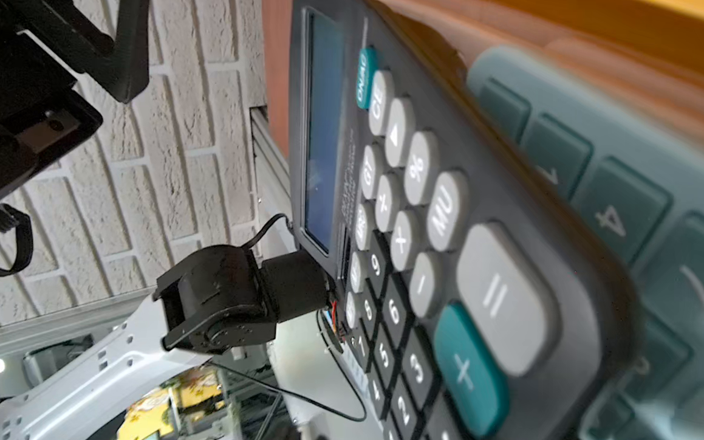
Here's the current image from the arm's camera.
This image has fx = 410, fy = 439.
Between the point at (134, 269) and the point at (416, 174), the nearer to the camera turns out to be the point at (416, 174).
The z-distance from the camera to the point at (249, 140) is 685 mm.
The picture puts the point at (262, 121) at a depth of 631 mm.
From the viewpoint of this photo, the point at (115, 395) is 430 mm away.
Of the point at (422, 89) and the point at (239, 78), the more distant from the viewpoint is the point at (239, 78).
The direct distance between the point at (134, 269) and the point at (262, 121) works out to 314 mm.
